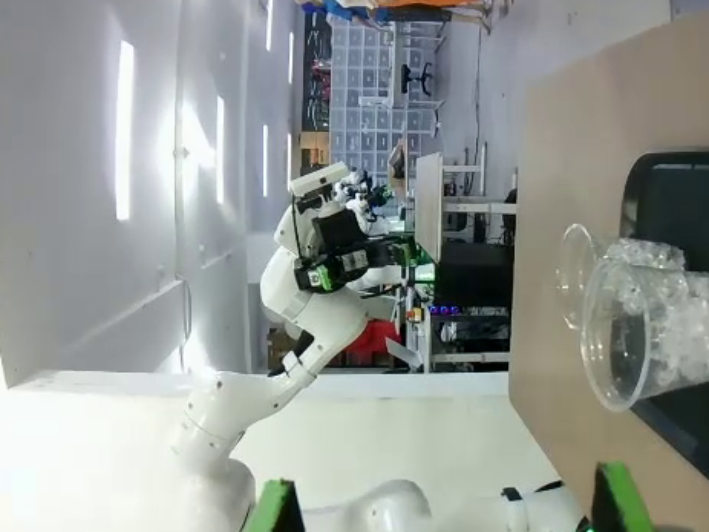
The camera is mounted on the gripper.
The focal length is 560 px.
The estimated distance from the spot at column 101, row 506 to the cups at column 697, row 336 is 142.2 cm.
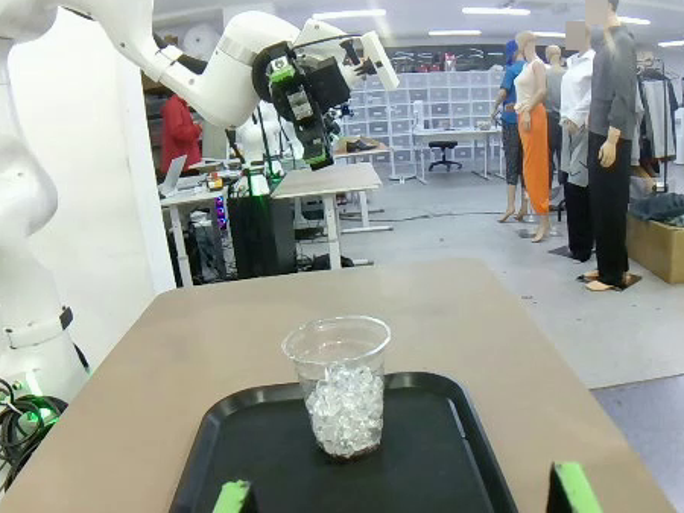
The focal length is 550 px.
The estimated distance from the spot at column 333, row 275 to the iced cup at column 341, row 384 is 52.7 cm.
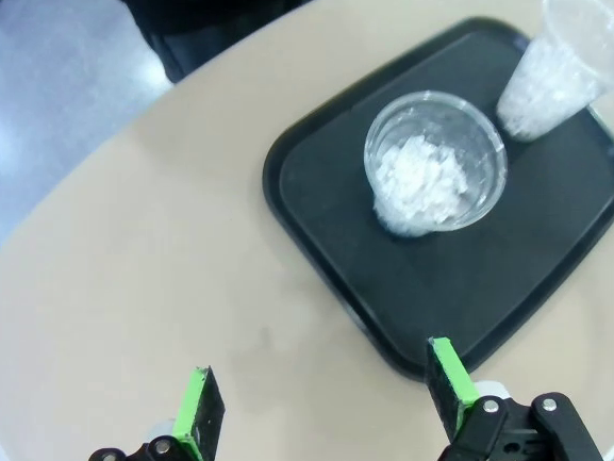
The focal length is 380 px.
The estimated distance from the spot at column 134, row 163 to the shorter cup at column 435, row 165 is 28.8 cm.
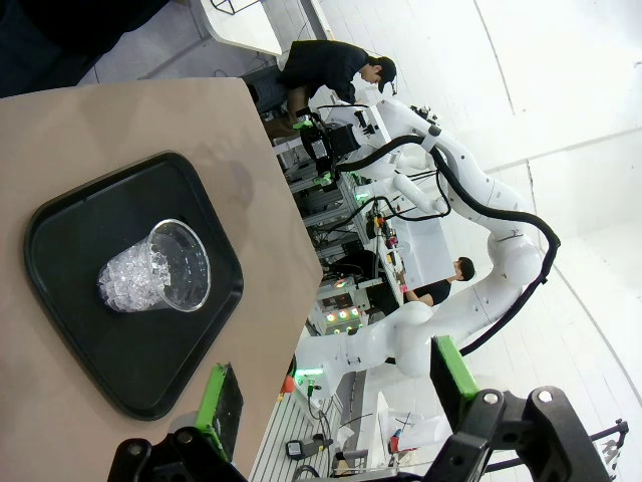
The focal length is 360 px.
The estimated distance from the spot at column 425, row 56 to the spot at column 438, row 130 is 329.9 cm.
